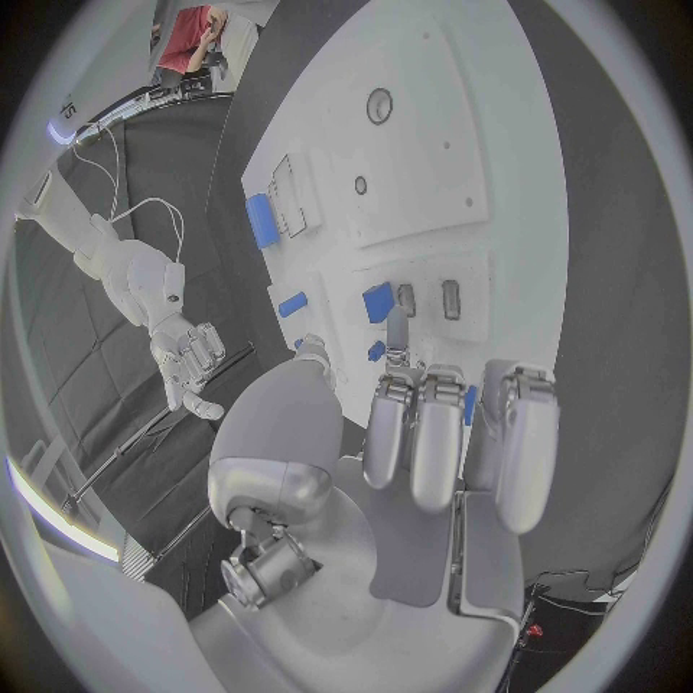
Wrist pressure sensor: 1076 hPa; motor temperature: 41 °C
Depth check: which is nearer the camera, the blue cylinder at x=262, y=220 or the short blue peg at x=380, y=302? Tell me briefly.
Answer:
The short blue peg, I think.
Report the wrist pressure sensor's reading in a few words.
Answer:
1076 hPa
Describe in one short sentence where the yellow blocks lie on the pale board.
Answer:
The blocks on the pale board are blue, not yellow.
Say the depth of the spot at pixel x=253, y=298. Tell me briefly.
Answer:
The spot at pixel x=253, y=298 sits about 44.3cm away.
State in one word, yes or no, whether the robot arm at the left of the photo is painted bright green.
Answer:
No
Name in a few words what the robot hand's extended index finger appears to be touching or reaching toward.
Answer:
A blue block on the board
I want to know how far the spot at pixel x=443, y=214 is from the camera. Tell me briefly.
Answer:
Its depth is about 9.7cm.
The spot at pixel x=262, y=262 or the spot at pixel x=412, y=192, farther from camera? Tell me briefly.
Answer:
The spot at pixel x=262, y=262 is the more distant one.
